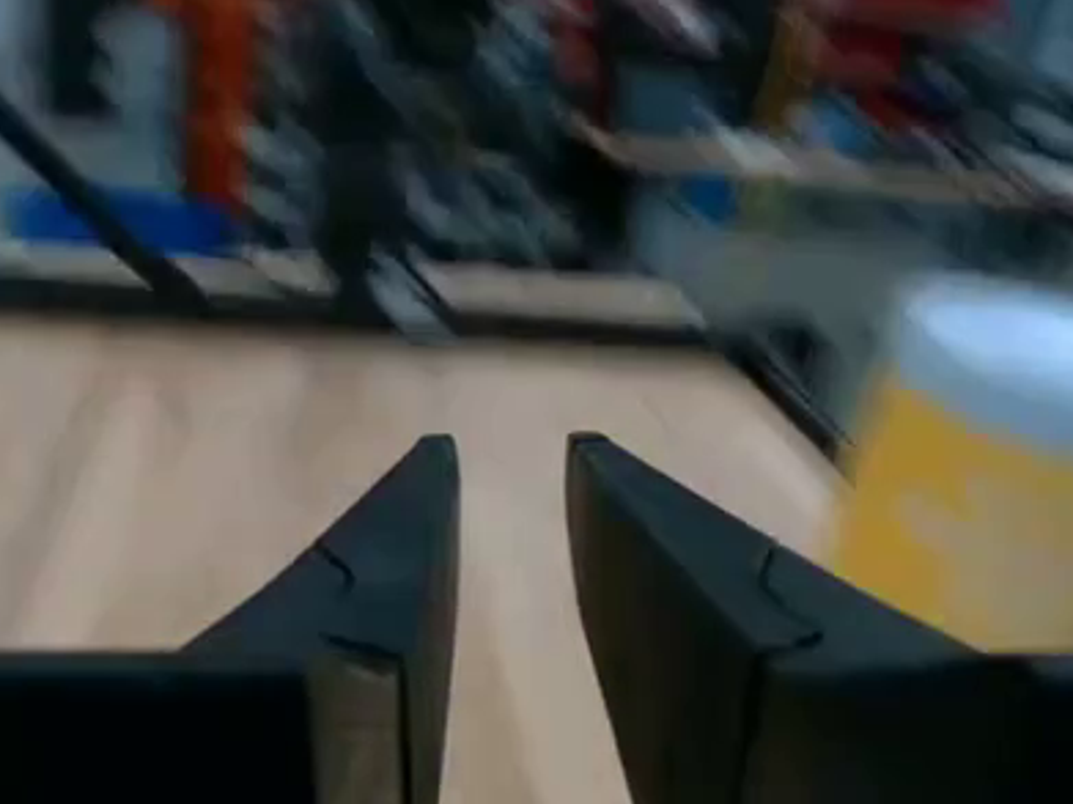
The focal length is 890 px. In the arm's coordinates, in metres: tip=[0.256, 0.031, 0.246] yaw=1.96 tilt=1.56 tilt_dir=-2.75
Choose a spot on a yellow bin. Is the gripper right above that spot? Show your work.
Yellow bin: at (1041, 418)
Going straight down, the gripper lands: below the image
Error right in the image: about 0.209 m
Error up in the image: about 0.177 m
Image right, in the arm's axes = (cos(yaw), sin(yaw)) = (cos(1.96), sin(1.96)) = (-0.379, 0.925)
Image up, in the arm's axes = (-sin(yaw), cos(yaw)) = (-0.925, -0.379)
Move = error right * image right + error up * image up = 0.209 * (-0.379, 0.925) + 0.177 * (-0.925, -0.379) = (-0.243, 0.126) m
Target = tip + move = (0.256, 0.031) + (-0.243, 0.126) = (0.013, 0.157) m
Length of the move = sqrt((-0.243)^2 + 0.126^2) = 0.274 m
Lined up (within 0.02 m)? 0.274 >= 0.02, so no
